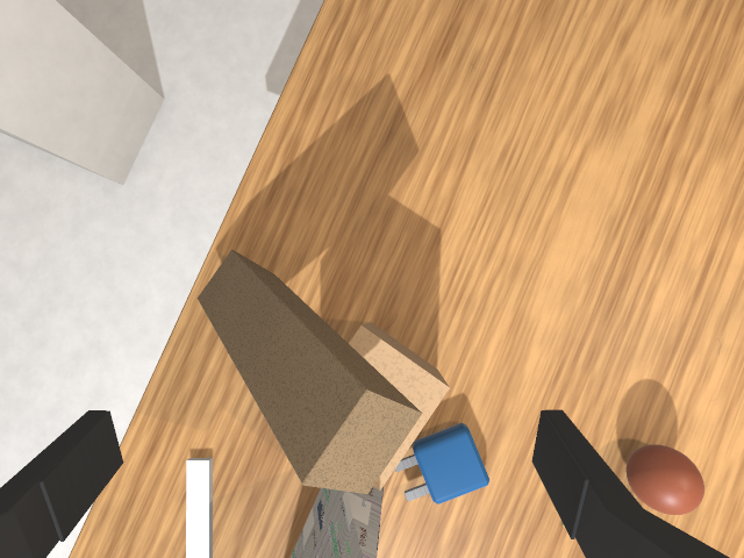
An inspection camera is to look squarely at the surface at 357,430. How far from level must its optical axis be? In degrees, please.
42
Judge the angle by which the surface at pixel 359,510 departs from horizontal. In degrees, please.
90
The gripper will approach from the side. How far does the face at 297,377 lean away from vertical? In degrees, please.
48
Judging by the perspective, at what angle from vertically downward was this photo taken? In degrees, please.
7
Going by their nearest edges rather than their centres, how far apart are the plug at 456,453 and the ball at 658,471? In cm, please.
9
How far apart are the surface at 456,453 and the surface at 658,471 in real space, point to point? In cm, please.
13
